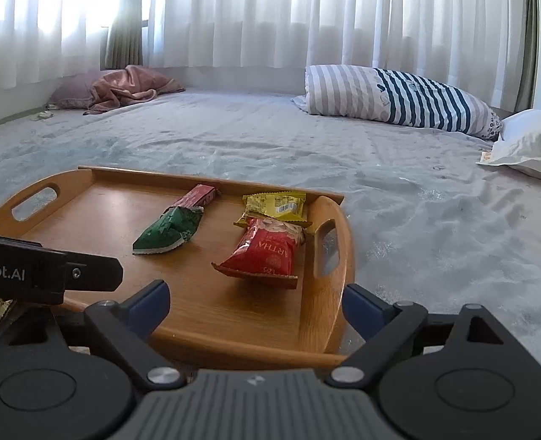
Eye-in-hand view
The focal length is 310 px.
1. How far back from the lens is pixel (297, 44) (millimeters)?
1468 mm
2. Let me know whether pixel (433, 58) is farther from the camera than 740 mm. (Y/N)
Y
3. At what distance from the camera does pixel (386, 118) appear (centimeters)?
109.6 cm
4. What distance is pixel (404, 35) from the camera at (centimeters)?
133.8 cm
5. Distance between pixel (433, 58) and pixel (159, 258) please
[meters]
1.700 m
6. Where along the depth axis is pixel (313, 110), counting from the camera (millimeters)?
1094 mm
